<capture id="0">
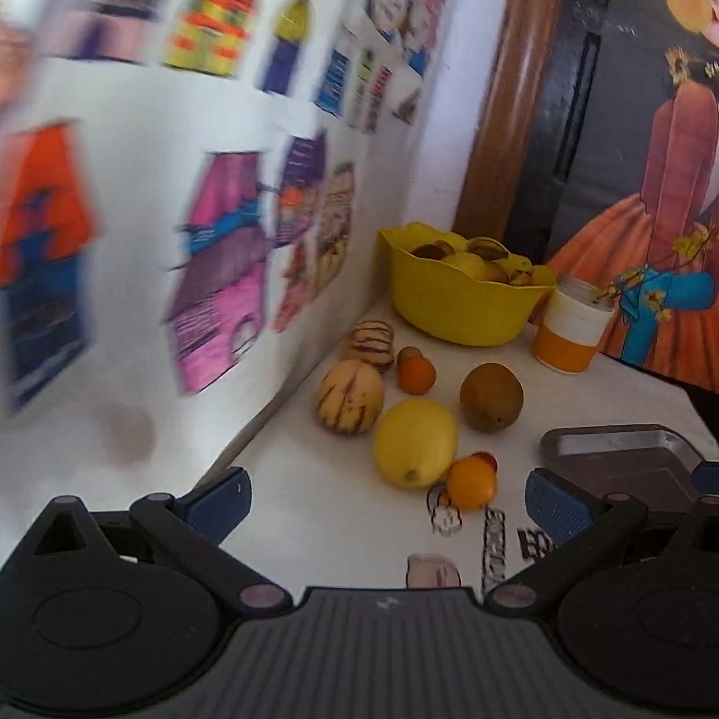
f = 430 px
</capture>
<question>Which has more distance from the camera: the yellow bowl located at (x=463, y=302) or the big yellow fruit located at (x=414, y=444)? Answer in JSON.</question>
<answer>{"estimate": "yellow bowl"}</answer>
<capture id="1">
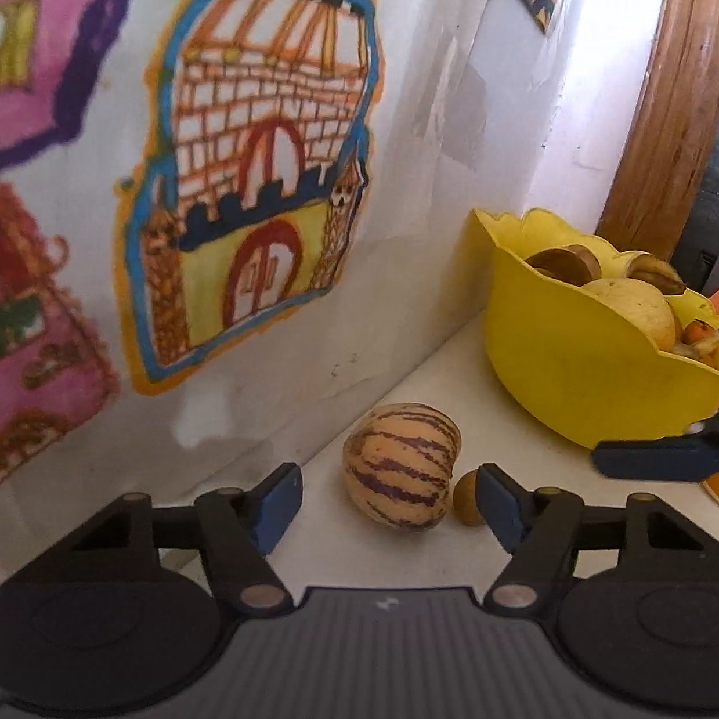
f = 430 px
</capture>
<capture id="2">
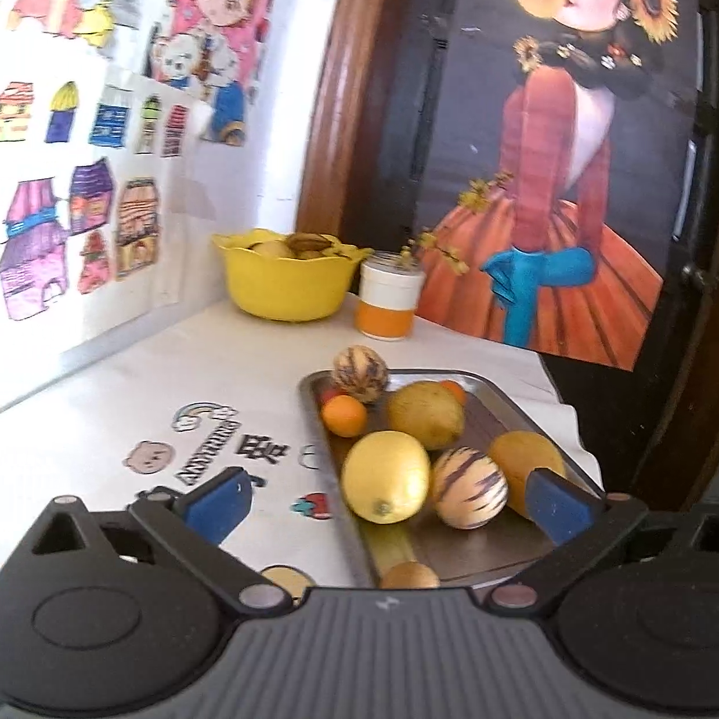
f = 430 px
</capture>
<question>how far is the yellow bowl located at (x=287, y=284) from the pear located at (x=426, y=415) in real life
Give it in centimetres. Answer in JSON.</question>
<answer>{"estimate_cm": 27.4}</answer>
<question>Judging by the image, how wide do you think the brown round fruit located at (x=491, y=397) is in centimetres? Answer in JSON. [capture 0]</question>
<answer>{"estimate_cm": 5.5}</answer>
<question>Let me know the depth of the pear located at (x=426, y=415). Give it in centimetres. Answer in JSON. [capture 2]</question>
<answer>{"estimate_cm": 32.2}</answer>
